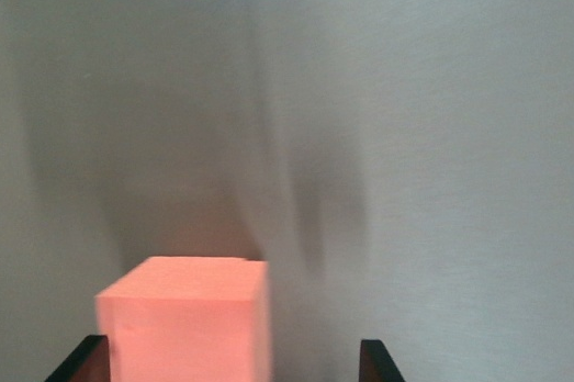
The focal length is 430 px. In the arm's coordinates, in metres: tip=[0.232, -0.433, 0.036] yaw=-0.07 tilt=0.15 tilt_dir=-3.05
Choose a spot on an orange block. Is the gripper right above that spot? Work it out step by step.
Orange block: pixel (184, 321)
Where the gripper would land: (235, 360)
Offset right in the image ≈ -0.014 m
Offset up in the image ≈ 0.021 m
Image right, in the arm's axes = (cos(yaw), sin(yaw)) = (cos(-0.07), sin(-0.07)) = (0.998, -0.070)
Image up, in the arm's axes = (-sin(yaw), cos(yaw)) = (0.070, 0.998)
Move = offset right · image right + offset up · image up = -0.014 · (0.998, -0.070) + 0.021 · (0.070, 0.998) = (-0.013, 0.022) m
Goal = tip + move = (0.232, -0.433) + (-0.013, 0.022) = (0.219, -0.411) m
Length of the move = √((-0.013)² + 0.022²) = 0.026 m
Lined up (within 0.02 m)? 0.026 ≥ 0.02, so no
